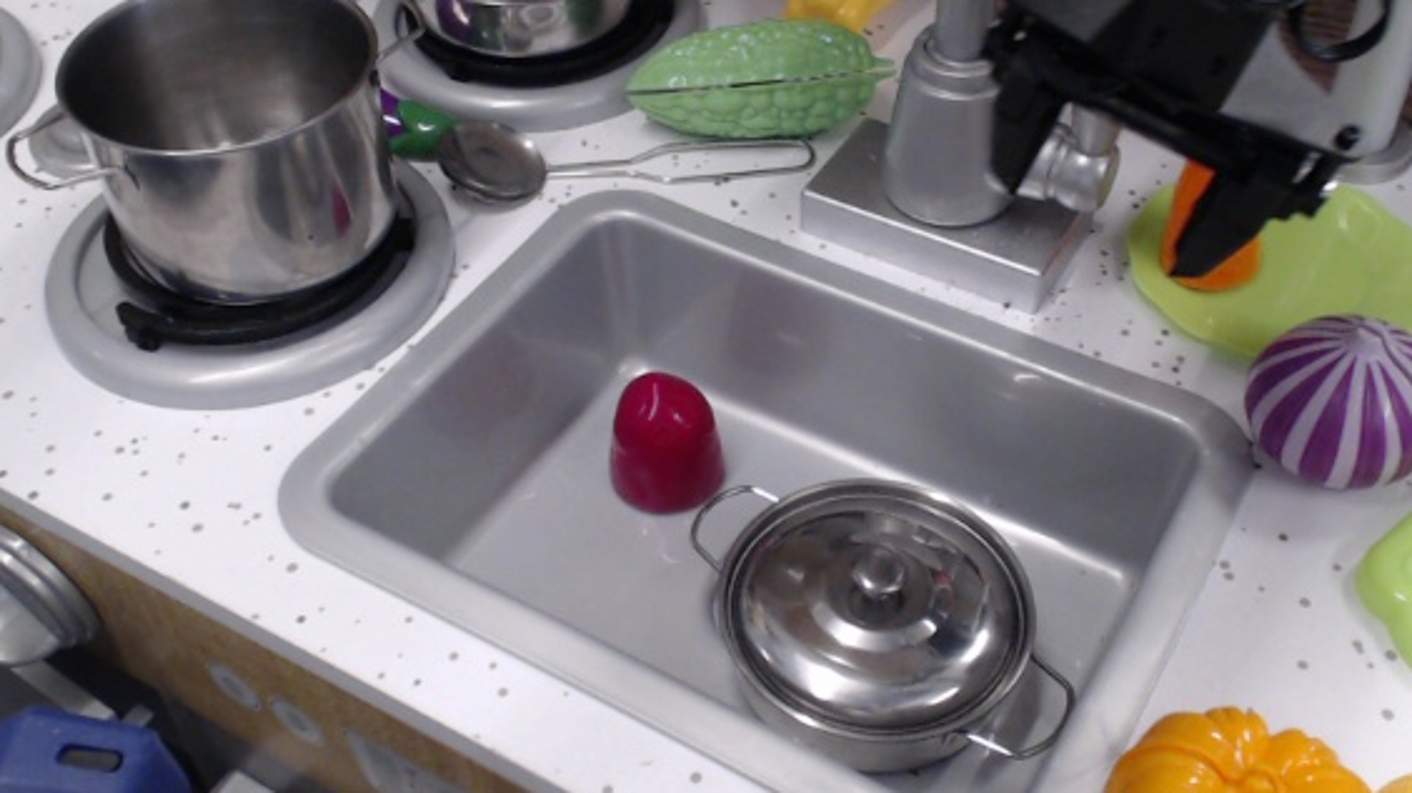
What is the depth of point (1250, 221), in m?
0.409
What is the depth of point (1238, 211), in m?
0.408
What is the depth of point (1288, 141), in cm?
39.9
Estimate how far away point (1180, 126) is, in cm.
40.8
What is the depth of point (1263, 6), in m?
0.358
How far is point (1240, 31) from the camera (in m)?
0.367
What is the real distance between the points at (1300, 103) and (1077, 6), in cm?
6.2
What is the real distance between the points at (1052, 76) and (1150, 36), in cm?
3.5
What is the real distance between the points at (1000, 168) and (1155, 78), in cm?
6.5
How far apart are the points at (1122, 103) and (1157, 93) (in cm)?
2.1
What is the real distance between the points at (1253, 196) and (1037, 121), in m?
0.061
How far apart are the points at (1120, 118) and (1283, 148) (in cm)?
4.4
